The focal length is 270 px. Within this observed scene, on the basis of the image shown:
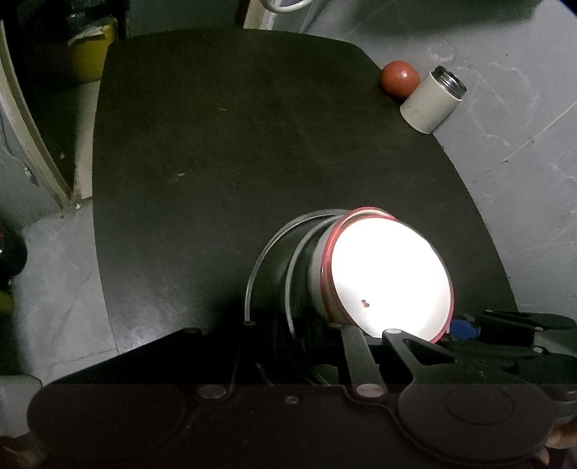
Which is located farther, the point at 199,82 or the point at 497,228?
the point at 497,228

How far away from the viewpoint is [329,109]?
31.9 cm

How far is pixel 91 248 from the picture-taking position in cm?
80.9

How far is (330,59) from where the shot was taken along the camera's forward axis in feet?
1.263

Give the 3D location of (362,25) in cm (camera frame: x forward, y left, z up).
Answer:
(42.1, -14.8, 47.6)

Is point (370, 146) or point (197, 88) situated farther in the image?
point (370, 146)

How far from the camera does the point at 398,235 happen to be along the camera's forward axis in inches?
6.38

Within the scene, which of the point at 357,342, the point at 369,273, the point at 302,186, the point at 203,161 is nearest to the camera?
the point at 357,342

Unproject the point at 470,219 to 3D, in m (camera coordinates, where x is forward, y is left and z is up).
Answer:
(0.341, -0.264, 0.042)

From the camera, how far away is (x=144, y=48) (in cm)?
26.7

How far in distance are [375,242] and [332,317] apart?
0.054 meters

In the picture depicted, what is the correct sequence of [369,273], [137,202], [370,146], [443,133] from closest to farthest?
1. [369,273]
2. [137,202]
3. [370,146]
4. [443,133]

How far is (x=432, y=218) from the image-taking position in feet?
1.002

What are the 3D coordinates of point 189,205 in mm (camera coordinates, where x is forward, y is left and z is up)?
(209, 86, 34)

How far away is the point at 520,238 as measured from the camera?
1.001 ft

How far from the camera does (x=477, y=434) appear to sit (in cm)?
3.5

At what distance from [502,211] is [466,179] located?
8.2cm

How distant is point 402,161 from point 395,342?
302 millimetres

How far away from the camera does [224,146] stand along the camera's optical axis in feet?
0.796

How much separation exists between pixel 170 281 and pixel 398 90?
42.4 cm

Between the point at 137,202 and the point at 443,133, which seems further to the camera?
the point at 443,133

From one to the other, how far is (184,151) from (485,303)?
0.397 meters

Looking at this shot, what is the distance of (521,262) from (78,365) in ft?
3.997
